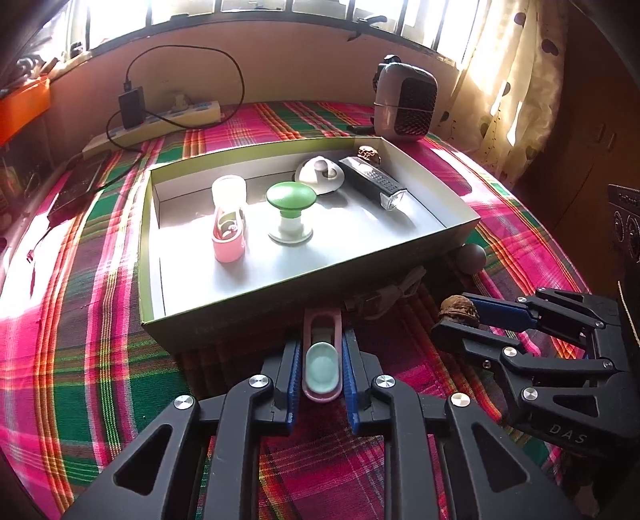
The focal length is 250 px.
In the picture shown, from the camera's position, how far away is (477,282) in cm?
17.6

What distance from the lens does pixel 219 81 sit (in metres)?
0.349

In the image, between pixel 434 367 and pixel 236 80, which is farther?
pixel 236 80

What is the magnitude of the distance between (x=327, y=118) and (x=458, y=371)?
42.9cm

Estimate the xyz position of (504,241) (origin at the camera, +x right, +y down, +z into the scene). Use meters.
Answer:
(0.209, -0.034, 0.222)

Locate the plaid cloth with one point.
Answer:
(80, 320)

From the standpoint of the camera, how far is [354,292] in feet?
0.460

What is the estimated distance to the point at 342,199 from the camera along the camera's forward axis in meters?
0.212

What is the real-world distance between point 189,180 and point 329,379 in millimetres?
191

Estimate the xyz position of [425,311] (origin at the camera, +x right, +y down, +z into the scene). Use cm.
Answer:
(6.9, 2.6, 15.2)

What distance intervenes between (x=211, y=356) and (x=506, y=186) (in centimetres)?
95.8

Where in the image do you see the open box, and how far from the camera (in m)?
(248, 308), 0.108 m

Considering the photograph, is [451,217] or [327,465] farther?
[451,217]

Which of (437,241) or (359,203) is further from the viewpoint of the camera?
(359,203)

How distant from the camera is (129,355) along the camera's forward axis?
0.104m

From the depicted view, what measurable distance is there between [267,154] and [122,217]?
14.8cm

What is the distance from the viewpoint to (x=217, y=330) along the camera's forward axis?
0.109 metres

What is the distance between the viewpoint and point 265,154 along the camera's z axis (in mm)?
202

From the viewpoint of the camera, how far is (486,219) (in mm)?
243
